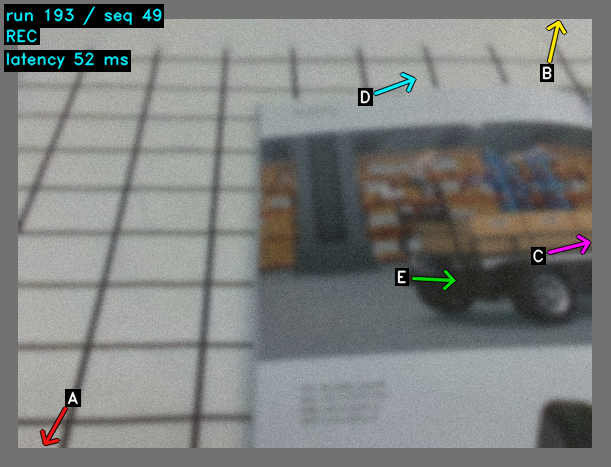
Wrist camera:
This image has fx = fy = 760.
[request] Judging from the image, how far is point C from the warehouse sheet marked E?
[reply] 7.3cm.
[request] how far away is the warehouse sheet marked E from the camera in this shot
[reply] 34.9cm.
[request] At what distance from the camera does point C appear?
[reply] 36.9cm.
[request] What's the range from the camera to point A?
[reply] 28.7cm.
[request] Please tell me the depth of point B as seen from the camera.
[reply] 57.9cm.
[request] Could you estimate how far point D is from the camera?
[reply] 53.7cm.
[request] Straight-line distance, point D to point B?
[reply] 13.0cm.
